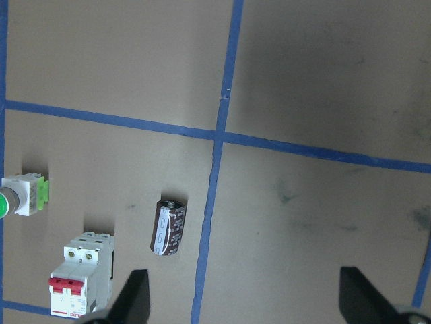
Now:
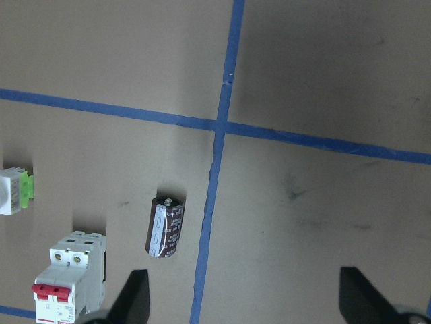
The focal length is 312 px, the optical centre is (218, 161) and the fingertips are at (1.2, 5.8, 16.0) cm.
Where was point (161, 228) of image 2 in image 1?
[165, 228]
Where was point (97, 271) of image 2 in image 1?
[106, 268]
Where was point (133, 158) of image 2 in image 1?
[139, 165]
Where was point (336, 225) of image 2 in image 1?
[325, 226]
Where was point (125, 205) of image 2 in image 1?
[132, 208]
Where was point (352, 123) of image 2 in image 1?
[337, 134]
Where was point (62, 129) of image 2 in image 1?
[76, 138]
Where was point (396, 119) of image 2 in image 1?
[377, 129]
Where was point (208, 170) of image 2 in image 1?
[208, 176]
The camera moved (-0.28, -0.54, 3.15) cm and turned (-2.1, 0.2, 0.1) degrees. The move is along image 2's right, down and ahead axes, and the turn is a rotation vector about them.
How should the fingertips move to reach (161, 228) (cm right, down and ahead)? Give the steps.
Match in image 1: (165, 228)
Lens distortion: small, but the parallax is too slight for a reliable depth
Estimated depth ≈ 28.5 cm
Right of the camera = (x - centre x) × depth / focal length = (161 - 218) × 28.5 / 312 = -5.2 cm
Down from the camera = (y - centre y) × depth / focal length = (228 - 161) × 28.5 / 312 = 6.1 cm
From the fingertips = (right, down, depth) - fingertips = (-5.2, 6.1, 28.5) - (1.2, 5.8, 16.0) = (-6.4, 0.3, 12.5) cm
Would closing now pinch that exact spot? no
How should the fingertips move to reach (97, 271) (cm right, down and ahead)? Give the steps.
Match in image 1: (106, 268)
Lens distortion: small
Without the rotation = (106, 268) rotated by (2.1, -0.2, -0.1) degrees = (106, 256)
Shift in y = 256 - 271 = -15 px
Pixels from centre = 256 - 161 = 95 px
Depth = (focal length × move down - pixels from centre × move ahead) / shift = (312 × (-0.54) - 95 × 3.15) / (-15) = (-168.48 - 299.25) / (-15) = -467.73 / (-15) = 31.2 cm
Right of the camera = (x - centre x) × depth / focal length = (97 - 218) × 31.2 / 312 = -12.1 cm
Down from the camera = (y - centre y) × depth / focal length = (271 - 161) × 31.2 / 312 = 11.0 cm
From the fingertips = (right, down, depth) - fingertips = (-12.1, 11.0, 31.2) - (1.2, 5.8, 16.0) = (-13.3, 5.2, 15.2) cm
Would closing now pinch that exact spot? no
